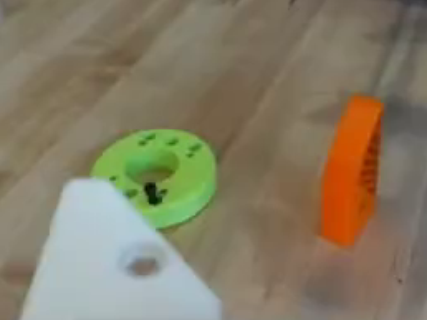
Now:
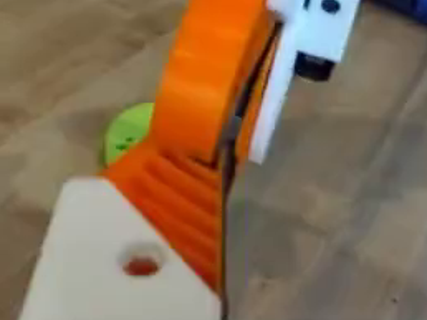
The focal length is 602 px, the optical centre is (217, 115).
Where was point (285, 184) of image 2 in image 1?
[274, 187]
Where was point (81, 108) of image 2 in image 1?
[65, 156]
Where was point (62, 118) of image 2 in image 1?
[48, 170]
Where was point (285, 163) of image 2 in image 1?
[273, 165]
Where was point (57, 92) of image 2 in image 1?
[38, 145]
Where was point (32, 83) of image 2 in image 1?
[13, 142]
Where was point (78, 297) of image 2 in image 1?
on the gripper
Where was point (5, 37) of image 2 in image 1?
out of view
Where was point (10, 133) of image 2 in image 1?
out of view
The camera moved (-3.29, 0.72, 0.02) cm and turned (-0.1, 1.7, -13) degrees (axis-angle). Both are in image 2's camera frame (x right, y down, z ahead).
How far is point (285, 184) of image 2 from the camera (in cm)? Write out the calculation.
Same point in image 1: (274, 187)
Lens distortion: small
Without the rotation = (274, 187) rotated by (0.1, -1.7, 13) degrees = (239, 195)
Shift in x = 239 - 285 = -46 px
Pixels from centre = 239 - 217 = 22 px
Depth = (focal length * move right - pixels from centre * move ahead) / shift = (602 * (-3.29) - 22 * 0.02) / (-46) = (-1980.58 - 0.44) / (-46) = -1981.02 / (-46) = 43.1 cm
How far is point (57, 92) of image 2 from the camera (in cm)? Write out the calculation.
Same point in image 1: (38, 145)
Lens distortion: small
Without the rotation = (38, 145) rotated by (0.1, -1.7, 13) degrees = (16, 101)
Shift in x = 16 - 57 = -41 px
Pixels from centre = 16 - 217 = -201 px
Depth = (focal length * move right - pixels from centre * move ahead) / shift = (602 * (-3.29) - (-201) * 0.02) / (-41) = (-1980.58 - (-4.02)) / (-41) = -1976.56 / (-41) = 48.2 cm
